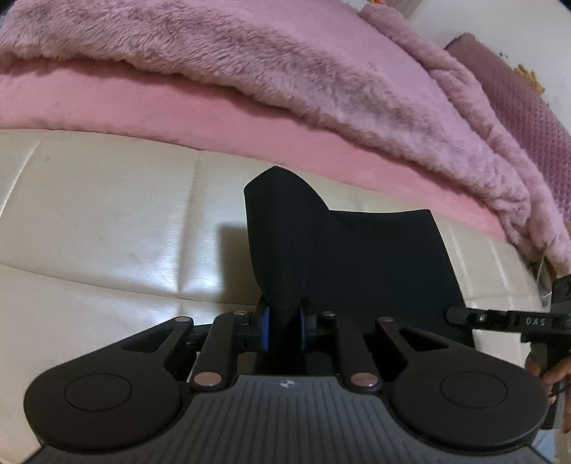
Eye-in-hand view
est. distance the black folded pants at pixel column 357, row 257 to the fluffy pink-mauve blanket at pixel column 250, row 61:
23 cm
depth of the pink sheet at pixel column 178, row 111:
24 cm
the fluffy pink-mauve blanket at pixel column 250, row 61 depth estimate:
24 cm
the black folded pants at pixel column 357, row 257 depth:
21 cm
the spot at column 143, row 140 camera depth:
21 cm
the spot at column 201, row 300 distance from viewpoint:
17 cm
